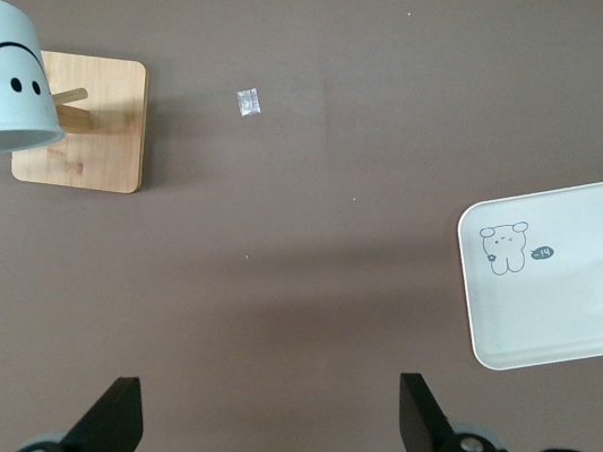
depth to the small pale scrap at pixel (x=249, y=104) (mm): 528
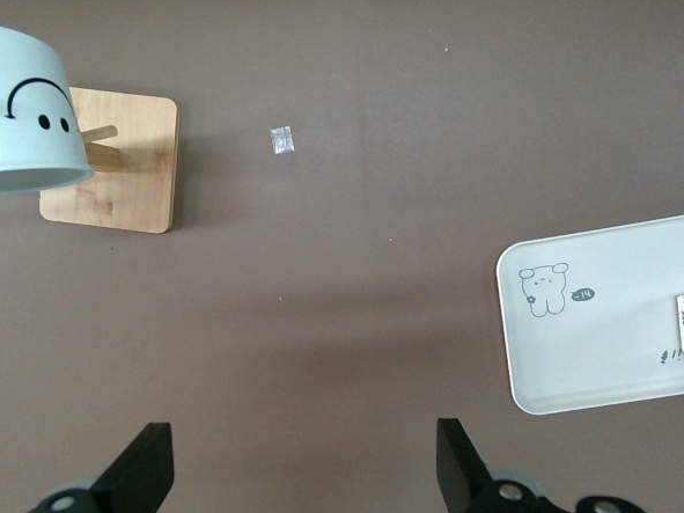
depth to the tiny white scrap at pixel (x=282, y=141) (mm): 530
